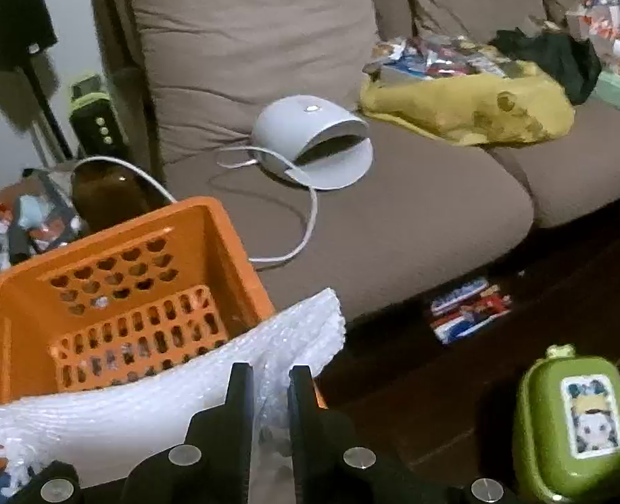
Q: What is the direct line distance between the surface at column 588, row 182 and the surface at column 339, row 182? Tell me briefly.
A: approx 50.7 centimeters
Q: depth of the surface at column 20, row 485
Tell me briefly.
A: Estimated at 12.1 centimeters.
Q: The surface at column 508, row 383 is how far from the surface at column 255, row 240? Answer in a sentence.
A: The distance is about 62.3 centimeters.
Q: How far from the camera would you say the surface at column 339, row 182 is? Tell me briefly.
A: Around 64.0 centimeters.
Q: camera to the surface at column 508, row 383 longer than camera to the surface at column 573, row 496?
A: Yes.
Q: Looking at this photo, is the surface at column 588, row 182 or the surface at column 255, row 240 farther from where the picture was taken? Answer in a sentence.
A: The surface at column 588, row 182 is more distant.
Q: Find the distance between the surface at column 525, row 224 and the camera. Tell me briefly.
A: 66.4 centimeters.
